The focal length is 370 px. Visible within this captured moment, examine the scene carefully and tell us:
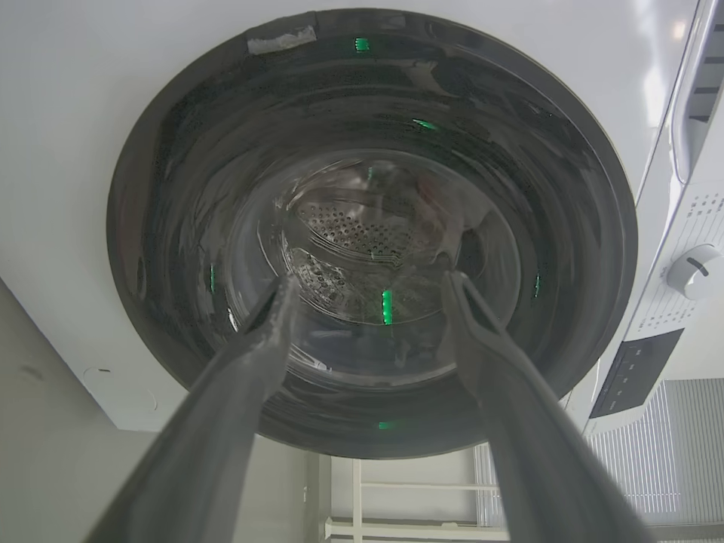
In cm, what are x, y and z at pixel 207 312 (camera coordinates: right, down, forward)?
(-16.4, 4.4, 40.2)

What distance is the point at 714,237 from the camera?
353mm

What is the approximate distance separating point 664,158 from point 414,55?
0.243 m

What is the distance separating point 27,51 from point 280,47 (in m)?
0.234

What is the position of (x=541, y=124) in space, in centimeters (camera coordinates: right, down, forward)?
(13.4, -11.0, 26.6)

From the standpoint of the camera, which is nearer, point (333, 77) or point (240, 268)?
point (333, 77)

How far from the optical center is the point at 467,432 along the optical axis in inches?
17.10

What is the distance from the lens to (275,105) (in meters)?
0.281

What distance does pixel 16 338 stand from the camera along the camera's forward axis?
19.48 inches

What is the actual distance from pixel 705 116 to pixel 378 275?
0.344 meters

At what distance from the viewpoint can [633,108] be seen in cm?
28.1

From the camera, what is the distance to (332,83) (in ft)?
0.882

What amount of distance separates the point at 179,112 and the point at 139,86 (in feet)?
0.187

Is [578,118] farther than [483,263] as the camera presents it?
No

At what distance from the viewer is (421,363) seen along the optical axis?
1.528 feet

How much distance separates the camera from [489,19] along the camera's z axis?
0.254 metres

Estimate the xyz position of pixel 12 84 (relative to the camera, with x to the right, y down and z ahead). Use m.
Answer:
(-0.309, -0.165, 0.317)

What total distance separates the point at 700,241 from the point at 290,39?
0.432 metres

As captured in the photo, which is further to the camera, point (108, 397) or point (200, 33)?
point (108, 397)

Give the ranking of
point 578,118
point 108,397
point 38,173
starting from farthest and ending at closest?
point 108,397, point 38,173, point 578,118

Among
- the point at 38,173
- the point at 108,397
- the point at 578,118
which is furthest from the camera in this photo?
the point at 108,397

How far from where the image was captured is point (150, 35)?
28.4cm

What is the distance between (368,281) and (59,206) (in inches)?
13.31
